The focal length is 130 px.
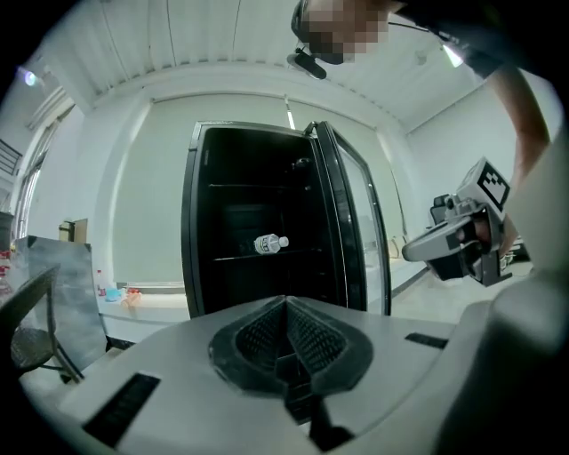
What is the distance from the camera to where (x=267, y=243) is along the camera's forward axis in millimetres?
440

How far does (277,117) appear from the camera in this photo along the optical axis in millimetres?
1348

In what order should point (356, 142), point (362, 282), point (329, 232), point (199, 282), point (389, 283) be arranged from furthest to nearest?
point (356, 142) > point (389, 283) > point (329, 232) > point (362, 282) > point (199, 282)

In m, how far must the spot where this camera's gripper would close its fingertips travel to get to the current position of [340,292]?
0.278

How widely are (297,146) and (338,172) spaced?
0.176m

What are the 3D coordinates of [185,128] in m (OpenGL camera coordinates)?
(-1.029, 1.044, -1.026)

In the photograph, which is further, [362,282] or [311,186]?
[311,186]

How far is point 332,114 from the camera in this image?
65.35 inches

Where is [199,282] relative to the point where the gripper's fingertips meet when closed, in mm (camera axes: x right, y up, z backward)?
(-172, -55, -117)

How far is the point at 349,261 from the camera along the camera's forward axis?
0.304 meters

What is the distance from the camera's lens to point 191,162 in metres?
0.262

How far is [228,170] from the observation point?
40.3cm

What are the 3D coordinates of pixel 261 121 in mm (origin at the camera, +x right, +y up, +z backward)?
(-243, 1208, -1278)

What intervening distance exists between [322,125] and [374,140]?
8.210 ft

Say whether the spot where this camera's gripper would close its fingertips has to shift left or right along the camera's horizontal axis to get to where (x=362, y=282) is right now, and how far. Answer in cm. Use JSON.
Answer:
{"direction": "right", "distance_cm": 17.9}

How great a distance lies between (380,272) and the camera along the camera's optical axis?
51.4 cm

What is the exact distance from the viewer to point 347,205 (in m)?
0.312

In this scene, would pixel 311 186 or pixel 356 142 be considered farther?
pixel 356 142

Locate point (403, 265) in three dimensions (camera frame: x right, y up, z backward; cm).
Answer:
(131.7, -41.9, -114.9)

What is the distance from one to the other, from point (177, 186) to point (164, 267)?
2.220 feet

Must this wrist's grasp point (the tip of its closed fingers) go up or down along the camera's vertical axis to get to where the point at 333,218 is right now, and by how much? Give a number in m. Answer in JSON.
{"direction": "up", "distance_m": 0.078}

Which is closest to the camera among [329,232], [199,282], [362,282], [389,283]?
[199,282]

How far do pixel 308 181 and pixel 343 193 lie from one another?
130 mm

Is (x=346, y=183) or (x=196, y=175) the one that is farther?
(x=346, y=183)

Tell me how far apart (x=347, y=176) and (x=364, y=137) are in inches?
92.08

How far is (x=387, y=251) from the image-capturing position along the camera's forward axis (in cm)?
52.8

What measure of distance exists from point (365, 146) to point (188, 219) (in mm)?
2499
